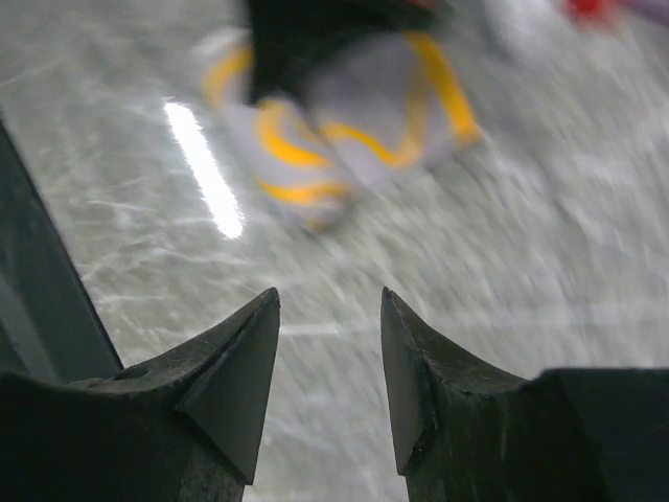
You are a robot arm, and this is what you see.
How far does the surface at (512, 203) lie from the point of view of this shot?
292 millimeters
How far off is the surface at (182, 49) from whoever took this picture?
293 millimeters
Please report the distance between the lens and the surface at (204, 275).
299 millimeters
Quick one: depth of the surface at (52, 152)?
298 millimeters
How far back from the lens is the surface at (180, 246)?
299 millimeters
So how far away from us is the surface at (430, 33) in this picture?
290 millimeters
